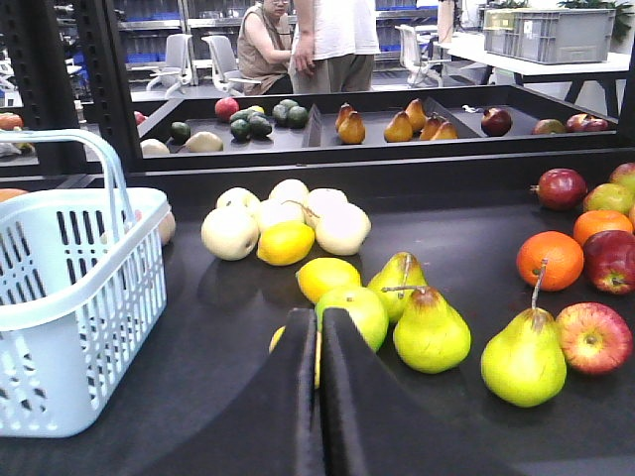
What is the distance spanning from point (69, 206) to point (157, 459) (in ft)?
1.13

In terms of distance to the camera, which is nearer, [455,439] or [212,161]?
[455,439]

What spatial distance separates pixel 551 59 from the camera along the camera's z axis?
2248 mm

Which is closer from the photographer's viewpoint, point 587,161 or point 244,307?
point 244,307

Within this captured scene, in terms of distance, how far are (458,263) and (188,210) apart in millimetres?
524

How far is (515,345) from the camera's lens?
0.45 metres

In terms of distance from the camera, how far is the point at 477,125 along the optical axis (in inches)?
59.36

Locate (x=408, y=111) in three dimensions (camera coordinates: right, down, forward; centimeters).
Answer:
(27.2, -32.4, 142.3)

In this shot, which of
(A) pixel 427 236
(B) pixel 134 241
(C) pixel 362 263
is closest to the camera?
(B) pixel 134 241

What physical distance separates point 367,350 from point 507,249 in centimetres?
73.1

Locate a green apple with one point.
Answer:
(352, 312)

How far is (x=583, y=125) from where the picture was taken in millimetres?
1177

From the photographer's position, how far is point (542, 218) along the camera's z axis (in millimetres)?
864

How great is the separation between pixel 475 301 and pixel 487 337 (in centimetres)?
7.5

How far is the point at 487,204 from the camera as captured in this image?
3.072 ft

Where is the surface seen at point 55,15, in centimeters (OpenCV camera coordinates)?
(-48.3, -38.9, 92.5)

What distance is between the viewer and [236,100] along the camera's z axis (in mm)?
1706

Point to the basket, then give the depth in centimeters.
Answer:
(79, 297), 39.7 centimeters

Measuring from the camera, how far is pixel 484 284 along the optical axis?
673 millimetres
